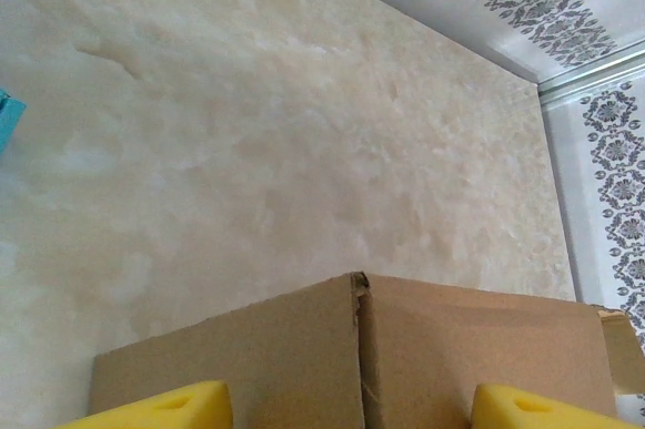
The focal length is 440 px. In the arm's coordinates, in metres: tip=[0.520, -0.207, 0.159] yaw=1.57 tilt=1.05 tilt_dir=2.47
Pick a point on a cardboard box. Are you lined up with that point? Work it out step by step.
Cardboard box: at (353, 371)
Going straight down, the gripper lands at: (351, 404)
Error right in the picture ~ -0.011 m
Error up in the picture ~ 0.007 m
Picture right, in the arm's axes = (cos(yaw), sin(yaw)) = (cos(1.57), sin(1.57)) = (0.001, 1.000)
Picture up, in the arm's axes = (-sin(yaw), cos(yaw)) = (-1.000, 0.001)
Move = error right * picture right + error up * picture up = -0.011 * (0.001, 1.000) + 0.007 * (-1.000, 0.001) = (-0.007, -0.011) m
Goal = tip + move = (0.520, -0.207) + (-0.007, -0.011) = (0.513, -0.218) m
Length of the move = sqrt((-0.007)**2 + (-0.011)**2) = 0.013 m
Lined up (within 0.02 m)? 0.013 < 0.02, so yes
